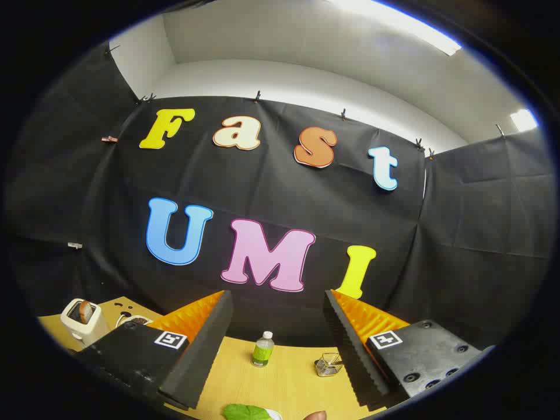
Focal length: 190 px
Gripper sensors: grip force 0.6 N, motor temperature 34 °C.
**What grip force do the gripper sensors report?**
0.6 N

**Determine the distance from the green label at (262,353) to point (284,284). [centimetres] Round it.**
Roughly 35 cm

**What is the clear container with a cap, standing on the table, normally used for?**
Holding a drink

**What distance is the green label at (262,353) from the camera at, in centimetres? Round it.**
Roughly 43 cm

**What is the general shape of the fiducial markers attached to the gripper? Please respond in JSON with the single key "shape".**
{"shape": "square"}

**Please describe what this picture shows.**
A fisheye view shows a two-fingered gripper over a wooden table holding a bottle and other small items, with colourful letters spelling "Fast UMI" on a black cloth backdrop.

